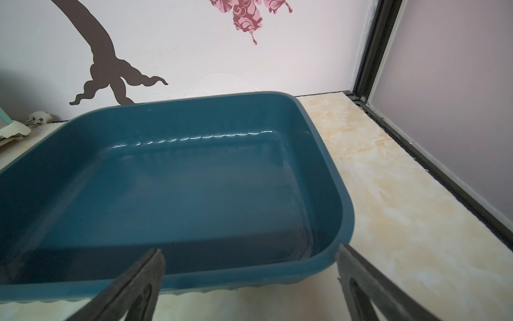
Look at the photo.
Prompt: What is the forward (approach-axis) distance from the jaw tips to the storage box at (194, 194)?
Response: 0.131 m.

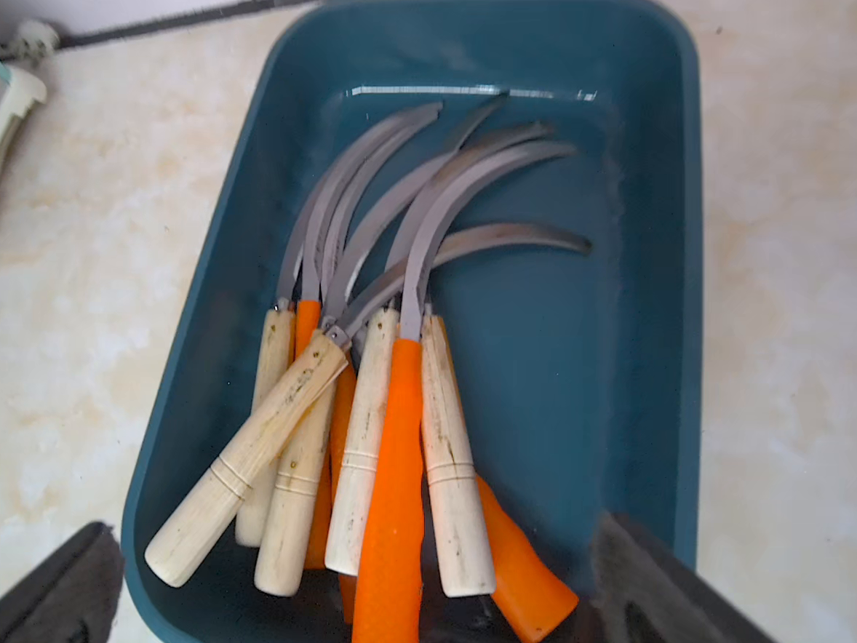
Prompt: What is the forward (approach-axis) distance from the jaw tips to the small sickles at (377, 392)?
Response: 0.150 m.

